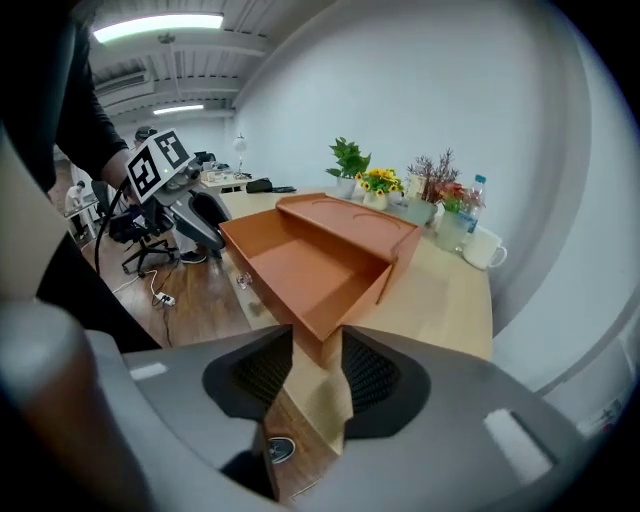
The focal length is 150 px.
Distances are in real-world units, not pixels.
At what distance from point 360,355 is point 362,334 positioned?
1.3 centimetres

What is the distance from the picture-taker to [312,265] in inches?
7.93

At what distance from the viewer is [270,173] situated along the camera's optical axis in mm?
2171

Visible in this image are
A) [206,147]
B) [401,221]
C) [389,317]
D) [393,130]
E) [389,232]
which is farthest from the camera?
[206,147]

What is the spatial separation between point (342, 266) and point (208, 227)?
208mm

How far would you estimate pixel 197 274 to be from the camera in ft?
3.78

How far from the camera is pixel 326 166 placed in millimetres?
1312

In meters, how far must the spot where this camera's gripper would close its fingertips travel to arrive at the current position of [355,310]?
0.04

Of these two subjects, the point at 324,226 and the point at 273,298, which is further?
the point at 324,226

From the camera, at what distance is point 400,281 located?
0.23 m

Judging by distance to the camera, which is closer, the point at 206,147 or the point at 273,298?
the point at 273,298

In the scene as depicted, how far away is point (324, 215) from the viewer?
0.25m

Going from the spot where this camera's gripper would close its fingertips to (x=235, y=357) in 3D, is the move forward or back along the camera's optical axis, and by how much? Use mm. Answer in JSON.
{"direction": "back", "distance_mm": 54}

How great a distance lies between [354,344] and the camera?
8.0cm

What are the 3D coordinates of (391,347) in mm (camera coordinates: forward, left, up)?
(63, -35, -47)

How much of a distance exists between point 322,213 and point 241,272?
0.17m

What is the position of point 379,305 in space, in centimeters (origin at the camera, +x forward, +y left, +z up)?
(18.2, -7.7, -6.9)

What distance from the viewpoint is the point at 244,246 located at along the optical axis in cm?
25.2

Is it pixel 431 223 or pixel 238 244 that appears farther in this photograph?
pixel 431 223

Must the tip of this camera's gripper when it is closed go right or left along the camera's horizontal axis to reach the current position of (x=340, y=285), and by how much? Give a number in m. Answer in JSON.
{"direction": "right", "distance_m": 0.030}

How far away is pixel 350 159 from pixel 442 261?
1.958ft

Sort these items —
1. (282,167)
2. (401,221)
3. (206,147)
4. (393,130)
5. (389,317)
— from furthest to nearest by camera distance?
(206,147) > (282,167) > (393,130) > (401,221) > (389,317)

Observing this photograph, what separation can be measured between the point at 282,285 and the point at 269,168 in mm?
2541

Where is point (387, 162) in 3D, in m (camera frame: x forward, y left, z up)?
(0.879, -0.451, 0.606)

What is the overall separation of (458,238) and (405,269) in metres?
0.23

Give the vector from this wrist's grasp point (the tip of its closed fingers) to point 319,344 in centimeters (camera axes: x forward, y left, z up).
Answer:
(-0.9, -0.6, -1.2)

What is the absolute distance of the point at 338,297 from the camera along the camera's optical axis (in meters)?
0.16
